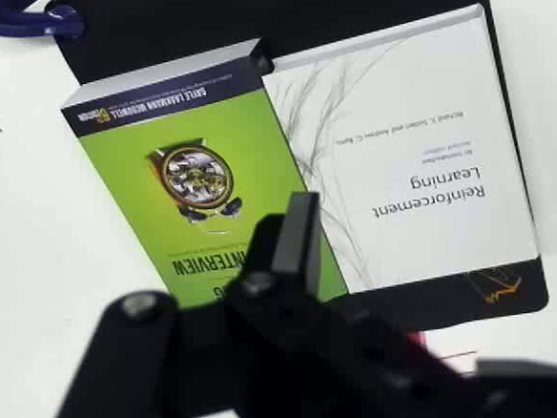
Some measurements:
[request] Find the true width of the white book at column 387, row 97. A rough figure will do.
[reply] 18 cm.
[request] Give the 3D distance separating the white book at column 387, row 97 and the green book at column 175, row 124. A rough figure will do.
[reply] 18 cm.
